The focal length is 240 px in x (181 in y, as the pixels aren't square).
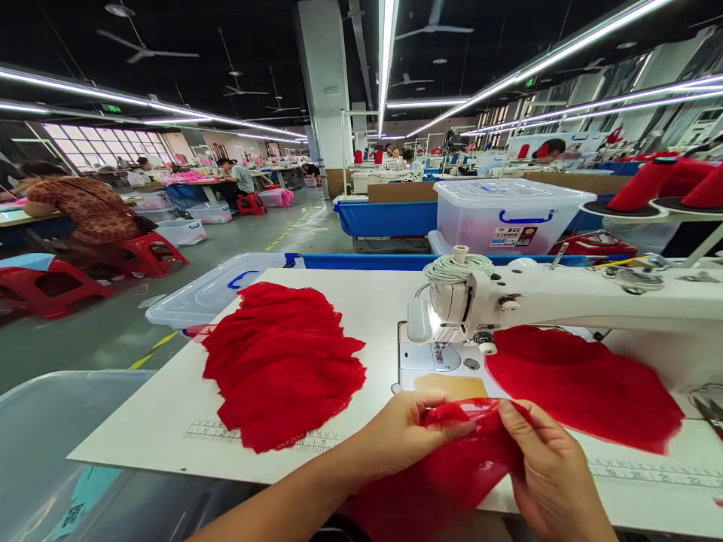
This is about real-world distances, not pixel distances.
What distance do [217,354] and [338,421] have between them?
0.726 feet

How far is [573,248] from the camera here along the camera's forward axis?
6.075 feet

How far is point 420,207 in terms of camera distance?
6.352 feet

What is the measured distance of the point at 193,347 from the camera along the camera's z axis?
417 mm

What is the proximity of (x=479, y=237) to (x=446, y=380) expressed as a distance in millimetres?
722

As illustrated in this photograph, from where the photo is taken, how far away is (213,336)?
1.296 ft

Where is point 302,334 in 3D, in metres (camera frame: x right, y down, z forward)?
(-0.089, 0.129, 0.368)

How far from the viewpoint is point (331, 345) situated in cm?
36.5

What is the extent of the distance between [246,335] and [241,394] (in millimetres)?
100

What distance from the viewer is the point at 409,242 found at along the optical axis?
95.84 inches

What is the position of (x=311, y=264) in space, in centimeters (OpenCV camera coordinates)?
(-18.4, -3.5, 88.7)

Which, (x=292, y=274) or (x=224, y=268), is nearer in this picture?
(x=292, y=274)

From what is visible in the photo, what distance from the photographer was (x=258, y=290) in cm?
44.5

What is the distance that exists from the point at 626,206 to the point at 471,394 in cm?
53.3

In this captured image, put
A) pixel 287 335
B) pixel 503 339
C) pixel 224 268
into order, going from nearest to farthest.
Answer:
pixel 287 335 → pixel 503 339 → pixel 224 268

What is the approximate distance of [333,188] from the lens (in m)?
6.621

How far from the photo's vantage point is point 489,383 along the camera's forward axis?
0.356 m

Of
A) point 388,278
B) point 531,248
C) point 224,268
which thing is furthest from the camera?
point 224,268

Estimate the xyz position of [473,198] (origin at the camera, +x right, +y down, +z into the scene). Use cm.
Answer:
(40.7, -34.9, 85.8)

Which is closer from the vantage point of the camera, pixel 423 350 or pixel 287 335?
pixel 287 335

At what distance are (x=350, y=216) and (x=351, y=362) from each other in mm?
1552

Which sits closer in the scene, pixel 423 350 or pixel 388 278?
pixel 423 350

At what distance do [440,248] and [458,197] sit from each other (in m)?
0.357
